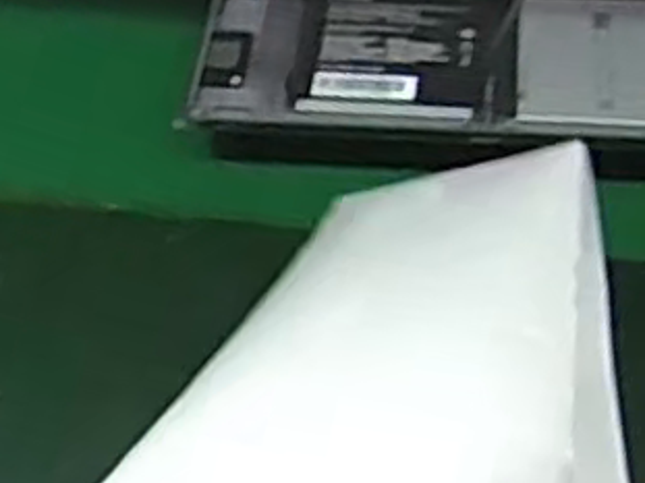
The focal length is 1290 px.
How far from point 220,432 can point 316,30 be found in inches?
13.78

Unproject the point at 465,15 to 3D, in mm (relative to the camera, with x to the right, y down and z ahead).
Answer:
(64, -101, 588)

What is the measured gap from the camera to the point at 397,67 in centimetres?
56.6

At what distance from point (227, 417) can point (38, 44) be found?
1.542 feet

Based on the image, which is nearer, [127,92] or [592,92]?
[592,92]

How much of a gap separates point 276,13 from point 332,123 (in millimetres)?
76

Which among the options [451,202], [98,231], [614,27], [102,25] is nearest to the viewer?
[451,202]

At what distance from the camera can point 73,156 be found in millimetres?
716

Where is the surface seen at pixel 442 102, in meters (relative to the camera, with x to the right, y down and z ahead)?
(0.051, -0.058, 0.550)

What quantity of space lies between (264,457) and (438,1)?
375 mm

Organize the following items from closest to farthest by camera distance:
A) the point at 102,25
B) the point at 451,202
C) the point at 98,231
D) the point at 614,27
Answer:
the point at 451,202 < the point at 98,231 < the point at 614,27 < the point at 102,25

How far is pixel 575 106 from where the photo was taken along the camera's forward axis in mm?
544

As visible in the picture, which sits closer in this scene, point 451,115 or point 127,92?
point 451,115

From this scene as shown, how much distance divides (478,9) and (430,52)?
3.7cm

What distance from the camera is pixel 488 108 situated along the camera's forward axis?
54.4 centimetres

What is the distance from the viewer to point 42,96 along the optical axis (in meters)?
0.705

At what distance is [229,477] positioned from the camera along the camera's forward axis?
0.819 feet

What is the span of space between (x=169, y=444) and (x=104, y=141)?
48.0cm

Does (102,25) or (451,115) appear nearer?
(451,115)

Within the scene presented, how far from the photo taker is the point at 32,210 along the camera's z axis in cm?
52.8

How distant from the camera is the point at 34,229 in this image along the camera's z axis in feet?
1.719

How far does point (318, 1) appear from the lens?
0.602m

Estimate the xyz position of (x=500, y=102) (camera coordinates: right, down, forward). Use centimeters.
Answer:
(7.4, -5.8, 54.5)
